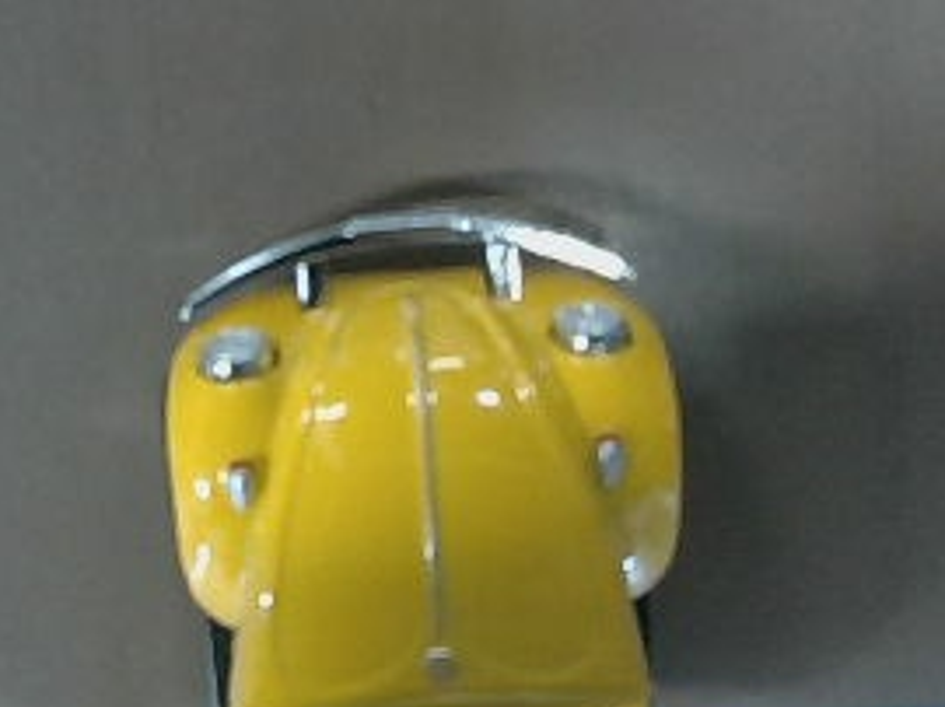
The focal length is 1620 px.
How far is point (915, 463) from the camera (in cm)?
17.2
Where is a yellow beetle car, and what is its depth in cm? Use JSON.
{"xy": [421, 397], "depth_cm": 14.1}
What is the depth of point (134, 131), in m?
0.16
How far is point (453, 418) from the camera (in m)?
0.14
